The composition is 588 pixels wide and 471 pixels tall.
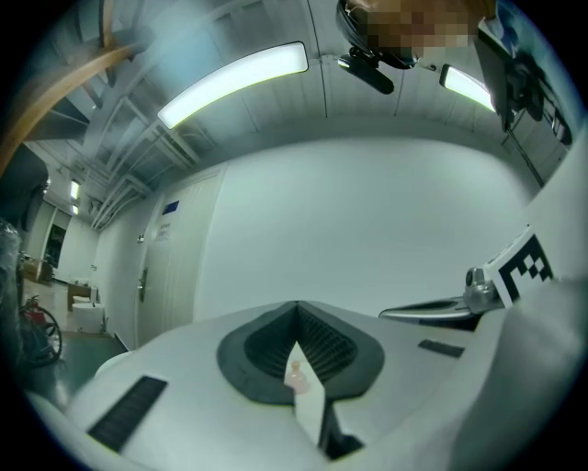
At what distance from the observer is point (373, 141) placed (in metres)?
0.67

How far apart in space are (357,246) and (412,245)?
24.6cm

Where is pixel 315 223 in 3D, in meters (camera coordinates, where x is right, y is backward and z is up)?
(0.085, -0.593, 0.056)

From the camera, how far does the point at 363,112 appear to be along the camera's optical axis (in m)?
0.76

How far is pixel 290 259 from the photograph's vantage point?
56.8cm

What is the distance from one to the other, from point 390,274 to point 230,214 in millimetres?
796

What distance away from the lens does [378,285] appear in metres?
0.47

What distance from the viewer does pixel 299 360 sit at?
42.3 centimetres

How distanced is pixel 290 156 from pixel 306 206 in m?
0.35

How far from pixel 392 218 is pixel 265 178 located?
66.5 centimetres

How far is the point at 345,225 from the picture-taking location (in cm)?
56.3

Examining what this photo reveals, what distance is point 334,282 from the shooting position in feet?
1.67

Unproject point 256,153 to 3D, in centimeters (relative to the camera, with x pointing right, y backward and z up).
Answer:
(-25.2, -80.5, 53.6)

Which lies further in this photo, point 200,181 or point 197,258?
point 200,181

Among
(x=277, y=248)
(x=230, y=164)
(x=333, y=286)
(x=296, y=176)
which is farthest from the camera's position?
(x=230, y=164)

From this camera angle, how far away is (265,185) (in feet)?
2.32

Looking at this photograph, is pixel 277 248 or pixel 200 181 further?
pixel 200 181
